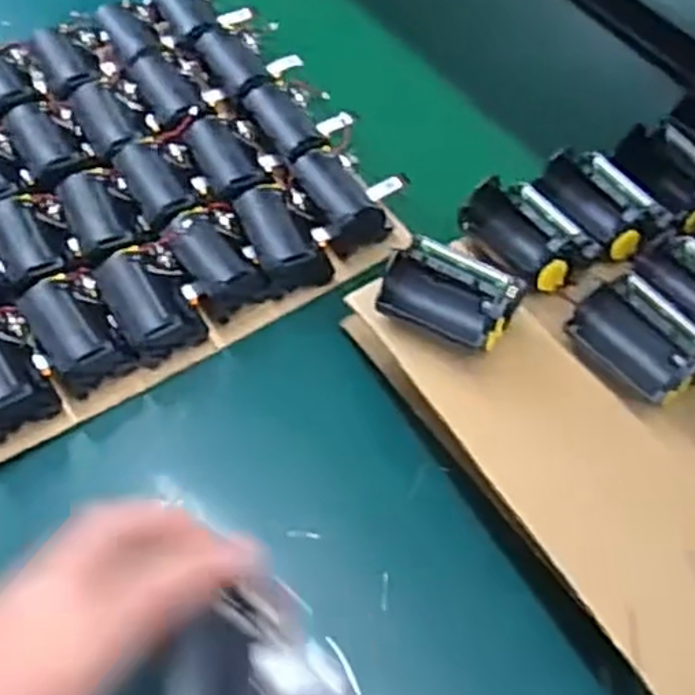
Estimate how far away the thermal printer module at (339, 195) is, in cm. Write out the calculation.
Endpoints: (310, 151), (368, 245)
Physical size ~ 7.6 cm
Size in the image = sqrt((368 - 310)**2 + (245 - 151)**2) = 110 px
Focal length ~ 830 px
Depth = focal length * physical size / size in the image = 830 * 7.6 / 110 = 57.3 cm
